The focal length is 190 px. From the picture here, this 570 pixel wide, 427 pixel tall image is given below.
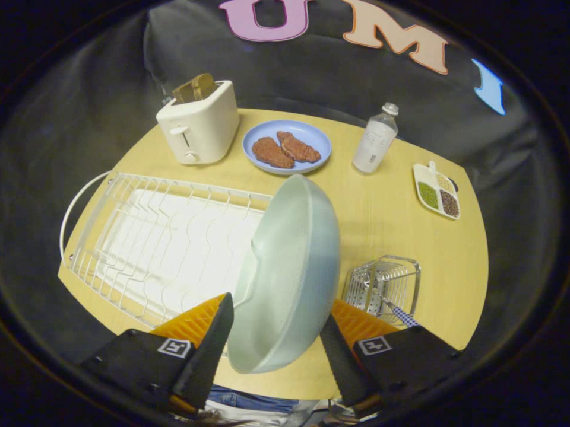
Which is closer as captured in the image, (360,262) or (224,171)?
(360,262)

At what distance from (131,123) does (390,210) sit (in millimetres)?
937

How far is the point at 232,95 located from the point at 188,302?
508 millimetres

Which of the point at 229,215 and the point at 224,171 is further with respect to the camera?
the point at 224,171

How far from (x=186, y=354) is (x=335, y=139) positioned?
1.738ft

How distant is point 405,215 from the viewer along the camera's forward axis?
34.7cm

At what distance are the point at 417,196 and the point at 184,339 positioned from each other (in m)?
0.486

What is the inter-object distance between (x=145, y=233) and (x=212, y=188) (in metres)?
0.167

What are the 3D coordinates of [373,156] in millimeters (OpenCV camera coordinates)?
(176, -130, 343)

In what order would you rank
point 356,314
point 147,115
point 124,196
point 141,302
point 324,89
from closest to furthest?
1. point 356,314
2. point 141,302
3. point 124,196
4. point 324,89
5. point 147,115

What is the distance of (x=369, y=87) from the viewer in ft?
1.455

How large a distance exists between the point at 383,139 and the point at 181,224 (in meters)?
0.405

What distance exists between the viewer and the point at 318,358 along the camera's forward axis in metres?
0.219

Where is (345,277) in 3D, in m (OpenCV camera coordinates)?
(0.097, 0.117, 0.286)

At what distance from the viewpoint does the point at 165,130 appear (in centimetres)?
30.7

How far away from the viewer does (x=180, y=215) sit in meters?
0.320

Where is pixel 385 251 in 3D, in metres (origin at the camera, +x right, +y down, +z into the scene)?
(0.180, 0.075, 0.310)

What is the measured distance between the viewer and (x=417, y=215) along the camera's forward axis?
0.349 m

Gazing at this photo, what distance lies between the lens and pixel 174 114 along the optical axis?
28.0 centimetres

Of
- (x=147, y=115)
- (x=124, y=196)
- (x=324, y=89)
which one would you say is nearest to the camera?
(x=124, y=196)

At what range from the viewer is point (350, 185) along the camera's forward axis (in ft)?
1.247

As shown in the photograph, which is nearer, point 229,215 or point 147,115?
point 229,215

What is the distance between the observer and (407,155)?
0.447 m
